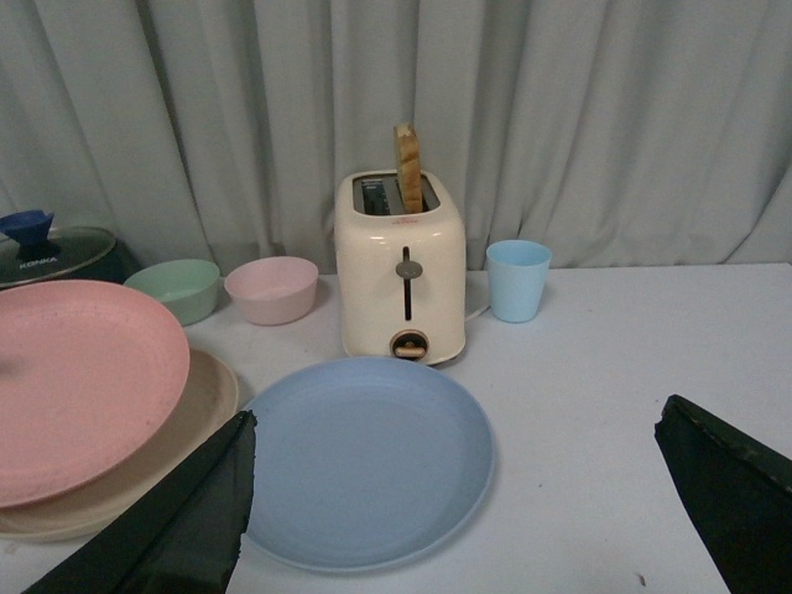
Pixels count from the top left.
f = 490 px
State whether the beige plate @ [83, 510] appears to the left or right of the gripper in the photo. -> Left
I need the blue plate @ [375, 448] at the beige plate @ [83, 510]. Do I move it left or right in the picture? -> Left
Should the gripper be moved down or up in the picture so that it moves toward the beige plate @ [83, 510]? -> Down
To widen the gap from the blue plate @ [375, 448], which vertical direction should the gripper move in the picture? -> Up
